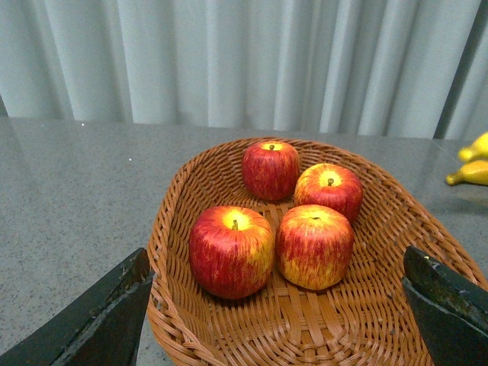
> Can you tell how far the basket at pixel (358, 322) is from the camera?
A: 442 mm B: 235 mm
B
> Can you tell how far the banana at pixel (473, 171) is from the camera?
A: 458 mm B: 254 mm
A
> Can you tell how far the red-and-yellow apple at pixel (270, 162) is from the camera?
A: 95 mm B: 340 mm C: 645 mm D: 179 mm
B
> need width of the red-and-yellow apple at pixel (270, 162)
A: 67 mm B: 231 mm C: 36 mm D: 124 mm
A
